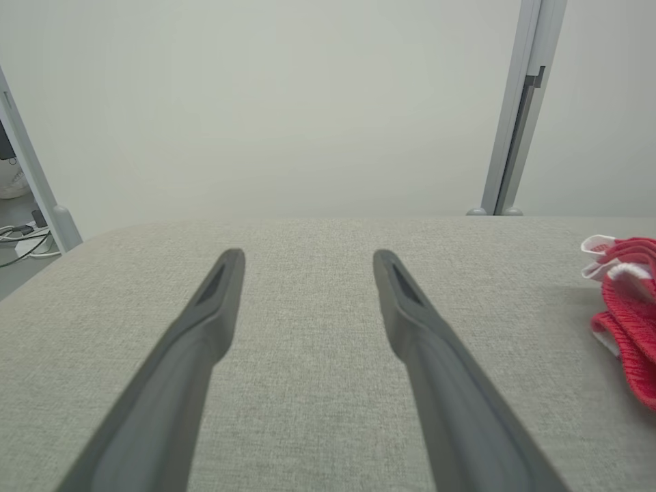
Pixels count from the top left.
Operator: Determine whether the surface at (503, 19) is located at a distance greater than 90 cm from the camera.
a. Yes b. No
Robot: b.
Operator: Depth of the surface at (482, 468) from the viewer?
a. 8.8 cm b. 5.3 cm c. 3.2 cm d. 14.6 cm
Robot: b.
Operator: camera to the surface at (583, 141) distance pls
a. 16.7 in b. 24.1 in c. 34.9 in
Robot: b.
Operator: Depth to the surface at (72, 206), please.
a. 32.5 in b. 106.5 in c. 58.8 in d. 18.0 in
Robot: a.
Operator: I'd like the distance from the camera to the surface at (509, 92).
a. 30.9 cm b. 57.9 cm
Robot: b.
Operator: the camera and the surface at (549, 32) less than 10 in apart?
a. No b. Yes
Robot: a.
